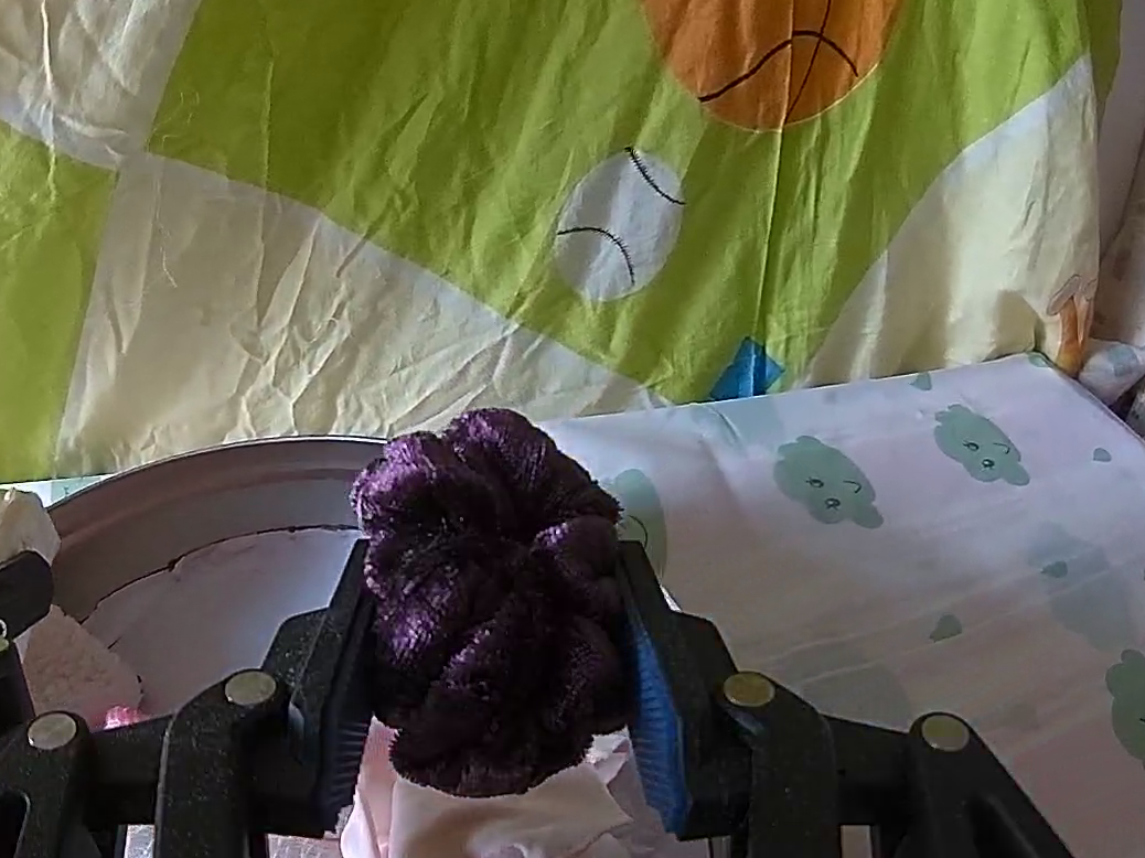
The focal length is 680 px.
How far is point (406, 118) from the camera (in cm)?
27.5
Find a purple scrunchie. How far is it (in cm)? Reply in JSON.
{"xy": [494, 667], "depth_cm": 8.7}
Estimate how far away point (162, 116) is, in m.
0.248
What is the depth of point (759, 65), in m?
0.255
